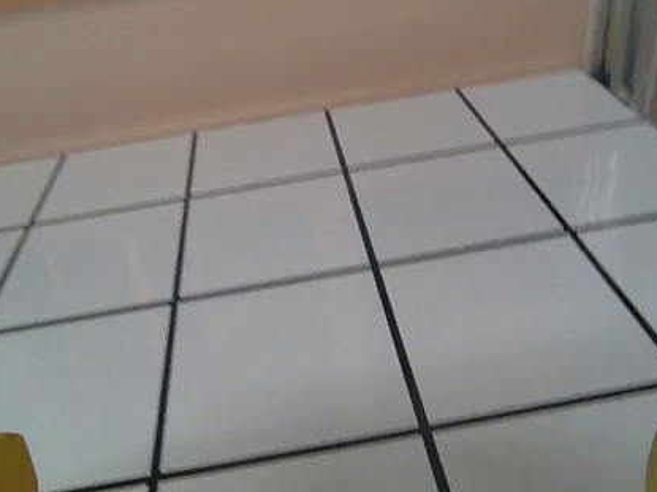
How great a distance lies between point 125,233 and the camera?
363 mm

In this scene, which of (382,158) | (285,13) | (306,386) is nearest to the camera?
(306,386)

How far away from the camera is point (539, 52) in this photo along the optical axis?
0.51 meters

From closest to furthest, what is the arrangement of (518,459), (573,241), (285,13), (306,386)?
(518,459) → (306,386) → (573,241) → (285,13)

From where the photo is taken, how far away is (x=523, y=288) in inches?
11.18

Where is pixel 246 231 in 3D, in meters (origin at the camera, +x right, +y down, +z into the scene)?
(-0.046, -0.008, 0.349)

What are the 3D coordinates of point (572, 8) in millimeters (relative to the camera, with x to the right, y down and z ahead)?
(196, -191, 497)

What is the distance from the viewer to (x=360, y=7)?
0.48m

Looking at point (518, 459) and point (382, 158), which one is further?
point (382, 158)

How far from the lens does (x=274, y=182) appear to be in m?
0.39

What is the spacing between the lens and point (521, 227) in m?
0.32

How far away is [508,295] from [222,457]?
14.2 cm

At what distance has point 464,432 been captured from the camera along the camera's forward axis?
226 millimetres

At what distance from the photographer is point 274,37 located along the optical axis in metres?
0.48

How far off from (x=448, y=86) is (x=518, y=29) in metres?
0.07

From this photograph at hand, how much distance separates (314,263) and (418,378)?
0.09 meters

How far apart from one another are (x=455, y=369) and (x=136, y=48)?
35.7 cm

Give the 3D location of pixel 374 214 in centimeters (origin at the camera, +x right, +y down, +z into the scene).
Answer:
(2.6, -1.8, 34.8)

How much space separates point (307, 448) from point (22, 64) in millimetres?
389

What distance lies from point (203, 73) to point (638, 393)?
1.261 feet

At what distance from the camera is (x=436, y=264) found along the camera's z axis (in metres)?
0.30

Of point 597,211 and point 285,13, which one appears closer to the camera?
point 597,211

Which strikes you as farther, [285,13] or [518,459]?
[285,13]
